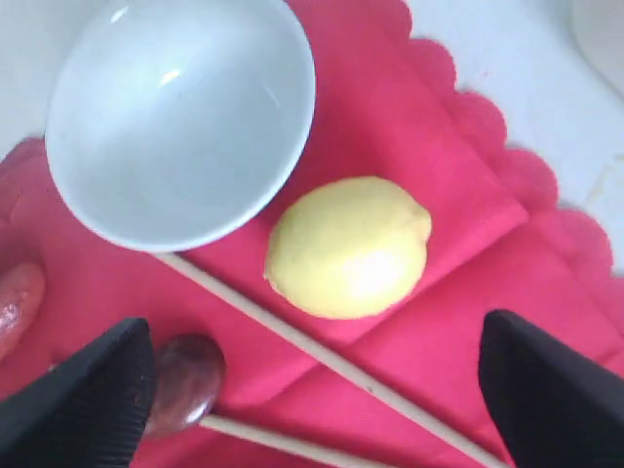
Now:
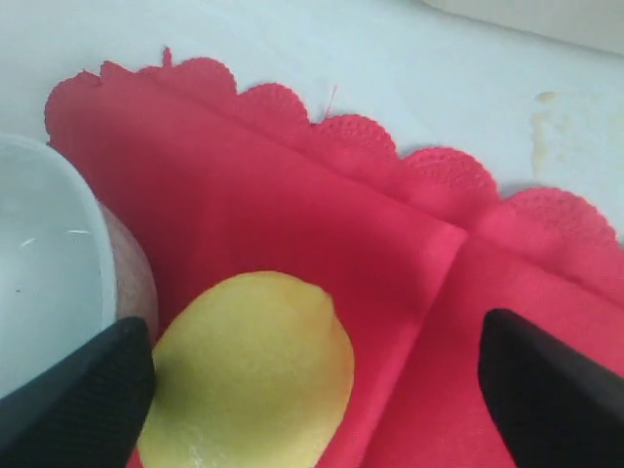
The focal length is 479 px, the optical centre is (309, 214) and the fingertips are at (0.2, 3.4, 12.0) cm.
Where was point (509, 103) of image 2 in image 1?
[594, 150]
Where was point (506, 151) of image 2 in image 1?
[576, 180]
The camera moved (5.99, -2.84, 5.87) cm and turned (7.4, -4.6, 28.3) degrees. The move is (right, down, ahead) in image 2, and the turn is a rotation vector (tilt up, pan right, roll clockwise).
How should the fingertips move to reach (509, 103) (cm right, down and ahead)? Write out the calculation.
Same point in image 1: (594, 150)
Lens distortion: small
With the camera's turn undone = (594, 150) rotated by (-7.4, 4.6, -28.3) degrees = (586, 69)
Parallax in x = 586 - 509 = 77 px
Pixels from centre = 586 - 309 = 277 px
Depth = (focal length · move right - pixels from centre · move ahead) / parallax = (479 · 5.99 - 277 · 5.87) / 77 = (2869.21 - 1625.99) / 77 = 1243.22 / 77 = 16.1 cm
Right of the camera = (x - centre x) · depth / focal length = (509 - 309) · 16.1 / 479 = 6.7 cm
Down from the camera = (y - centre y) · depth / focal length = (103 - 214) · 16.1 / 479 = -3.7 cm
Offset = (right, down, depth) - fingertips = (6.7, -3.7, 16.1) - (0.2, 3.4, 12.0) = (6.5, -7.1, 4.1) cm
If I closed now, would that point be between the fingertips? no
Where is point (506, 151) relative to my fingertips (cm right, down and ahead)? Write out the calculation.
Same point in image 1: (576, 180)
Lens distortion: small
With the camera's turn undone = (576, 180) rotated by (-7.4, 4.6, -28.3) degrees = (587, 104)
Parallax in x = 587 - 506 = 81 px
Pixels from centre = 587 - 309 = 278 px
Depth = (focal length · move right - pixels from centre · move ahead) / parallax = (479 · 5.99 - 278 · 5.87) / 81 = (2869.21 - 1631.86) / 81 = 1237.35 / 81 = 15.3 cm
Right of the camera = (x - centre x) · depth / focal length = (506 - 309) · 15.3 / 479 = 6.3 cm
Down from the camera = (y - centre y) · depth / focal length = (151 - 214) · 15.3 / 479 = -2.0 cm
Offset = (right, down, depth) - fingertips = (6.3, -2.0, 15.3) - (0.2, 3.4, 12.0) = (6.1, -5.4, 3.3) cm
If I closed now, would that point be between the fingertips? no
